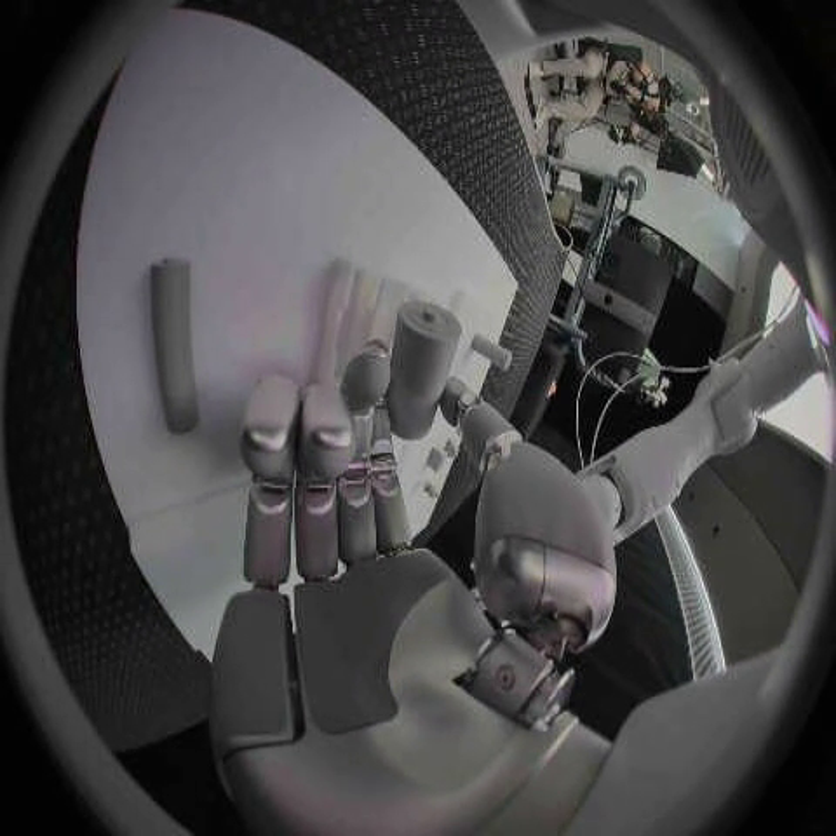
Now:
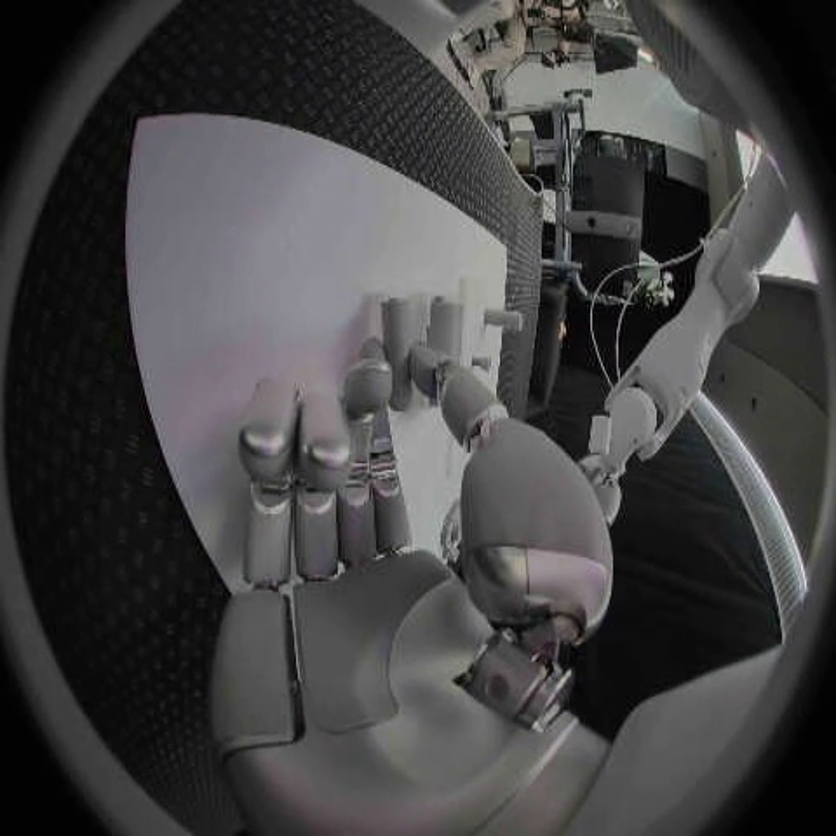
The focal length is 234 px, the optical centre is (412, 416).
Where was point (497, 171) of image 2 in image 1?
[532, 209]
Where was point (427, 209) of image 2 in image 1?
[445, 210]
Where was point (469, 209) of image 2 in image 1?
[492, 231]
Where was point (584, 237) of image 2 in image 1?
[596, 311]
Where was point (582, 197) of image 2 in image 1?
[607, 273]
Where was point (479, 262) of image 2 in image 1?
[486, 287]
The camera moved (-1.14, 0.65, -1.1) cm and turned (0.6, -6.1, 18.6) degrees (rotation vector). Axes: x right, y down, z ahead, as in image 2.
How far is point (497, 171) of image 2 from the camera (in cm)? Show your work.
In image 1: (532, 209)
Lens distortion: too large to triangulate
Depth ≈ 23.9 cm
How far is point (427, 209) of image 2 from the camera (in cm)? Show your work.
In image 1: (445, 210)
Lens distortion: too large to triangulate
Depth ≈ 14.8 cm
